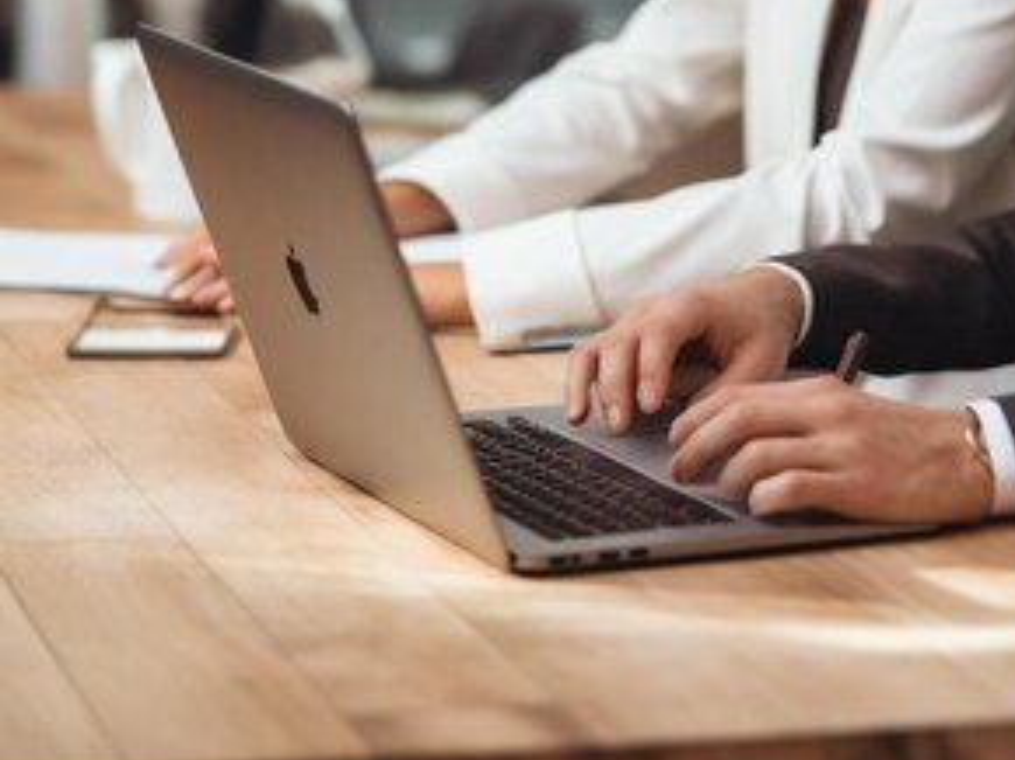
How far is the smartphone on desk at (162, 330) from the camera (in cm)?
263.7
